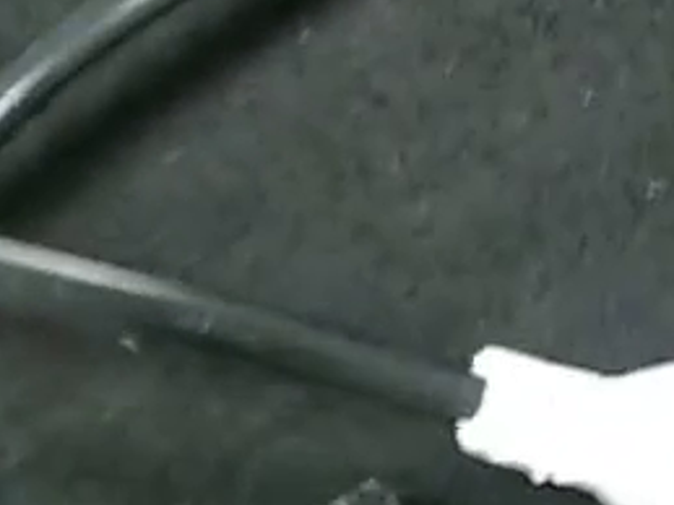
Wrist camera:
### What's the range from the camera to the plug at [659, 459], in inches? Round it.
4 inches

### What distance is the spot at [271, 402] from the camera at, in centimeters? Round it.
12 centimeters

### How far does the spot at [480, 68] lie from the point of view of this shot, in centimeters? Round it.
13 centimeters

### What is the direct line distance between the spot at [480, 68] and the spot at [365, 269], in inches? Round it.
1 inch

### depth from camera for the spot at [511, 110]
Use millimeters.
132 millimeters

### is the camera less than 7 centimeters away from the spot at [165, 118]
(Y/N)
N

